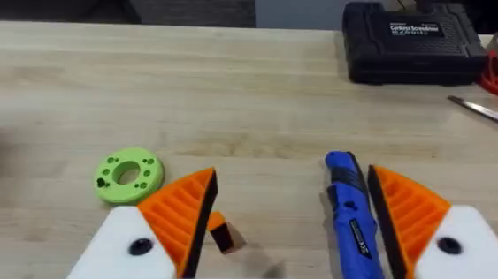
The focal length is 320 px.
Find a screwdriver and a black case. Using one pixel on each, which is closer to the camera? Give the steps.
Screwdriver: at (355, 224), depth: about 39.0 cm
Black case: at (409, 47), depth: about 54.4 cm
Depths: 39.0 < 54.4
Closer: screwdriver
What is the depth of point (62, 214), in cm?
43.4
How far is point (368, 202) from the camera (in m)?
0.420
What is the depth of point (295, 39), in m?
0.645
